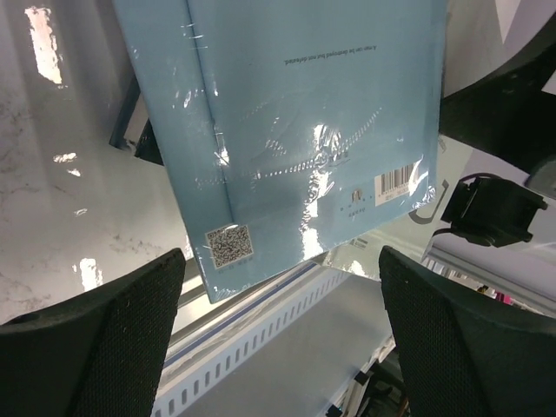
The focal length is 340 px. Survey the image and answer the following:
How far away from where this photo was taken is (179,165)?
126 millimetres

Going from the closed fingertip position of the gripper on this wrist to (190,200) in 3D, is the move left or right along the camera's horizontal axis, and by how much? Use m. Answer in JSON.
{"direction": "left", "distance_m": 0.034}

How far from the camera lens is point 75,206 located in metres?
0.144

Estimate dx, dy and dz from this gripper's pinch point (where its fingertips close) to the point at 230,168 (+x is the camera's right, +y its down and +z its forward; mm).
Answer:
(-19, -35, -13)

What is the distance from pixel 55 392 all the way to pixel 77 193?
97 millimetres

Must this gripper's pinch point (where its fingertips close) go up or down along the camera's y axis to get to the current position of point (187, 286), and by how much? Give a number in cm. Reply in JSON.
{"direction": "down", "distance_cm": 3.0}

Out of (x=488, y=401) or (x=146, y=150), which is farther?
(x=146, y=150)

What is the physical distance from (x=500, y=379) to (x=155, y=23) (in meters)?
0.130

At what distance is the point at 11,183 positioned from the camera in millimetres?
123

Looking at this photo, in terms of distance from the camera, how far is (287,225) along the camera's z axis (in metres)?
0.161

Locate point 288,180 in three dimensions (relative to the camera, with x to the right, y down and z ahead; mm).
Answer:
(3, -13, 152)

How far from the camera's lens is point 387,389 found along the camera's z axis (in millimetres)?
3357

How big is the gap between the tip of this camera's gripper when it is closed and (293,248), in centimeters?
2.0

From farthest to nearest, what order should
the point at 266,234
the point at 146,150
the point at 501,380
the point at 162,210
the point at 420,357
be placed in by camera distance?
the point at 162,210 > the point at 266,234 > the point at 146,150 > the point at 420,357 > the point at 501,380

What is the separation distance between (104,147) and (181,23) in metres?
0.064

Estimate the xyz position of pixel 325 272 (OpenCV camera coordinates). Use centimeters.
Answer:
(4.7, 6.9, 37.7)

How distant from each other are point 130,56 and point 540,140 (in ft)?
0.810

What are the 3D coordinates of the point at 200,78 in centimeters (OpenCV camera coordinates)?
(-2.9, -4.6, 11.8)

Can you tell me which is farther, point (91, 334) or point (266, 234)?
point (266, 234)

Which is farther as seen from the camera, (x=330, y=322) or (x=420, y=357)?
(x=330, y=322)

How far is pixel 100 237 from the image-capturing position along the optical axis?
159 mm

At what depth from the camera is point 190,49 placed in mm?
114

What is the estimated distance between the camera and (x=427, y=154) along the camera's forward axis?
0.628 ft

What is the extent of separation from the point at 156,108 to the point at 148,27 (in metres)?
0.025

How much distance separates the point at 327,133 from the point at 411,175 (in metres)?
0.067

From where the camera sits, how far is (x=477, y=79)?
0.255m

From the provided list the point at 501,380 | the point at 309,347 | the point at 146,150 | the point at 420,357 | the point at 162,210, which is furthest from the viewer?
the point at 309,347
